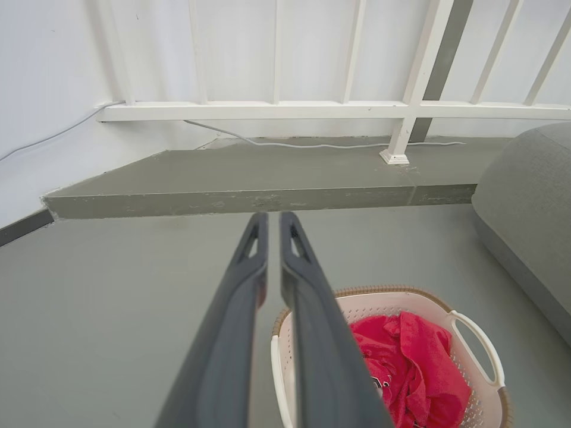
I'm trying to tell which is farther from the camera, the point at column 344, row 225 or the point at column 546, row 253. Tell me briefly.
Looks like the point at column 344, row 225.
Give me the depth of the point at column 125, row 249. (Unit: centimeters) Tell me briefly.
Looks like 68.8 cm.
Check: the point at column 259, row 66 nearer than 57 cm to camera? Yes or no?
no
